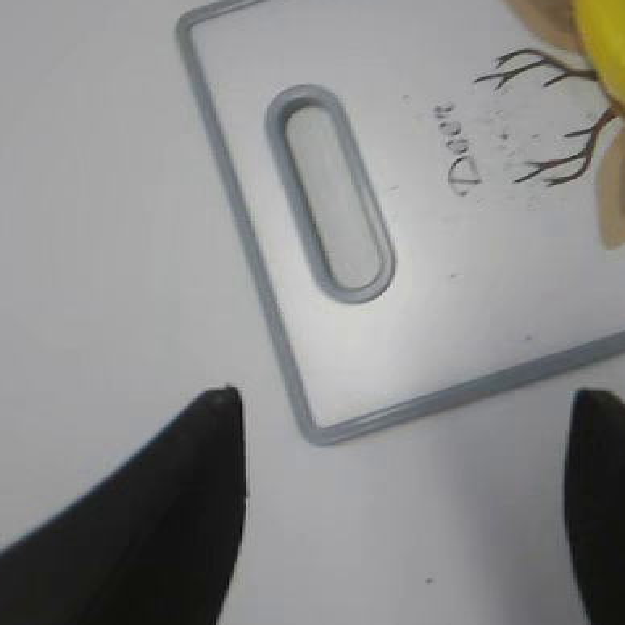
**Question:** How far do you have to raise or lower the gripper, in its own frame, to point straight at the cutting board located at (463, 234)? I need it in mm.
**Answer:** Down by 56 millimeters.

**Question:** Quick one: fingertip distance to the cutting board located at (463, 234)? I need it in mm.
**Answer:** 256 millimeters.

